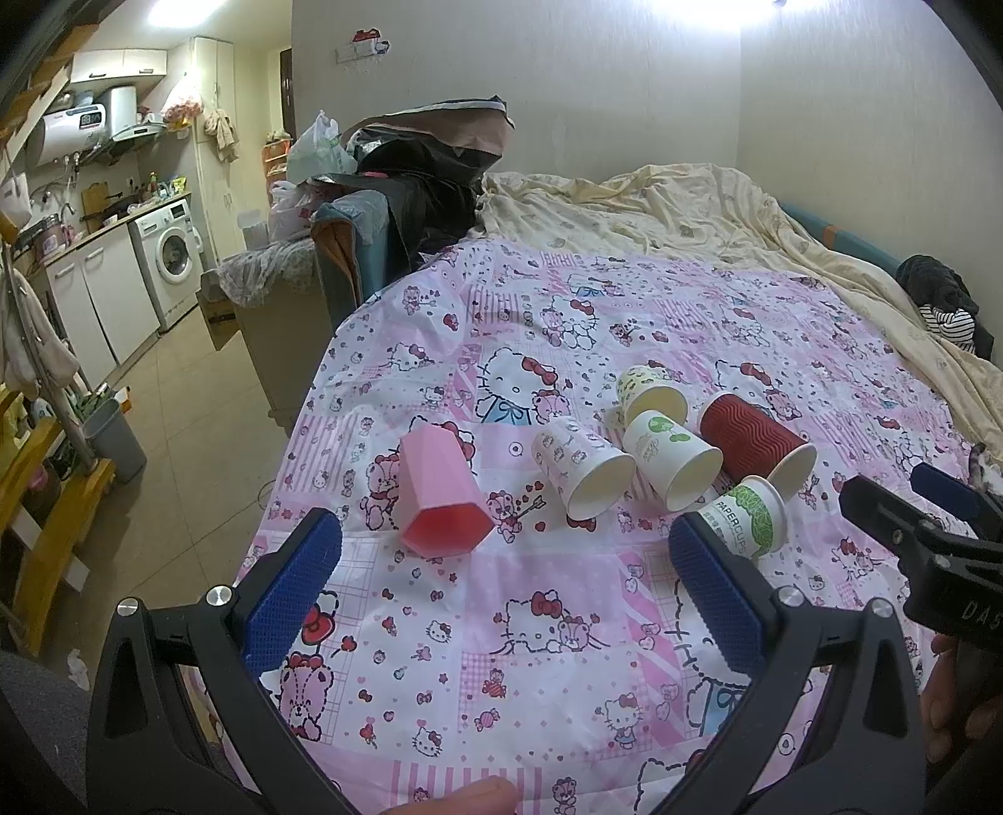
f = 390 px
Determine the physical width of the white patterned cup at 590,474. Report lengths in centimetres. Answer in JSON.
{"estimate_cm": 5.8}

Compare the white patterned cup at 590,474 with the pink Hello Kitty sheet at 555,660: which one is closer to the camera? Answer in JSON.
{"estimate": "pink Hello Kitty sheet"}

